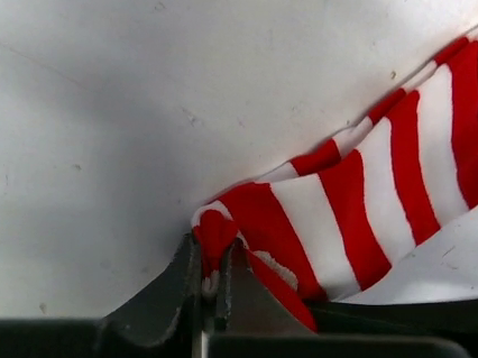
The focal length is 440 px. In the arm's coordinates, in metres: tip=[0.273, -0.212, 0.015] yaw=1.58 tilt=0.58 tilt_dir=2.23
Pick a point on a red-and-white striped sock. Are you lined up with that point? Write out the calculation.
Red-and-white striped sock: at (324, 223)
Spot straight below the gripper: (207, 232)
Offset right in the picture ≈ 0.044 m
Offset up in the picture ≈ -0.003 m
Picture right, in the arm's axes = (cos(yaw), sin(yaw)) = (cos(1.58), sin(1.58)) = (-0.009, 1.000)
Picture up, in the arm's axes = (-sin(yaw), cos(yaw)) = (-1.000, -0.009)
Move = offset right * picture right + offset up * picture up = 0.044 * (-0.009, 1.000) + (-0.003) * (-1.000, -0.009) = (0.003, 0.044) m
New position = tip + move = (0.273, -0.212) + (0.003, 0.044) = (0.276, -0.168) m
Distance to move = sqrt(0.003^2 + 0.044^2) = 0.044 m
Lined up (within 0.02 m)? 0.044 >= 0.02, so no
